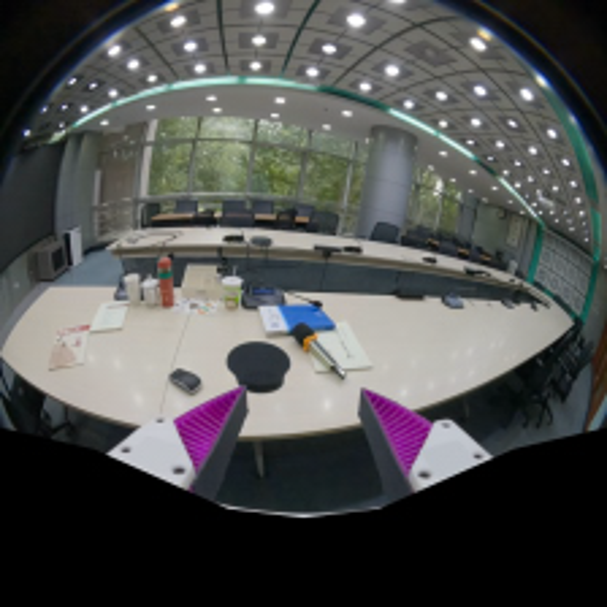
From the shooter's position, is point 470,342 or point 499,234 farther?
point 499,234

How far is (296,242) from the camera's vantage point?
243.2cm

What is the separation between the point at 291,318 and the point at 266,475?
928 mm

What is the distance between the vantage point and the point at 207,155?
441.6cm

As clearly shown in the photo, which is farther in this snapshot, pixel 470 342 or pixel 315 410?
pixel 470 342

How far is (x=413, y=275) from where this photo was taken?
294.6cm

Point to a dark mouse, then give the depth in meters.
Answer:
(185, 380), 0.594 meters

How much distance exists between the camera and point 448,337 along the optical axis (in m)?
1.09

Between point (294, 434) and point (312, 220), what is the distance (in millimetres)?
3578

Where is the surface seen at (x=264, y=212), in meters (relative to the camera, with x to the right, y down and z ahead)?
(-0.827, -1.874, 4.656)

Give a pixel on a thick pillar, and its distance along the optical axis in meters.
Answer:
(394,180), 3.812 meters

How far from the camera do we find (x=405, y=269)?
260.8 cm

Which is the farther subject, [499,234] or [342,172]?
[499,234]

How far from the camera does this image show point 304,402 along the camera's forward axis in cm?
63.8

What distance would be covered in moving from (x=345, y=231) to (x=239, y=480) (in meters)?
6.24

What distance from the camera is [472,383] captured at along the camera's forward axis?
0.76 metres

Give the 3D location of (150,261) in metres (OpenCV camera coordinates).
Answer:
(-1.551, -0.416, 2.006)

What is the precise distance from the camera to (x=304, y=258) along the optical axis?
234.5 centimetres

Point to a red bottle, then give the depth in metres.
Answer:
[166,277], 0.913 metres

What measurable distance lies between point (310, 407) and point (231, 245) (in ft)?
5.82
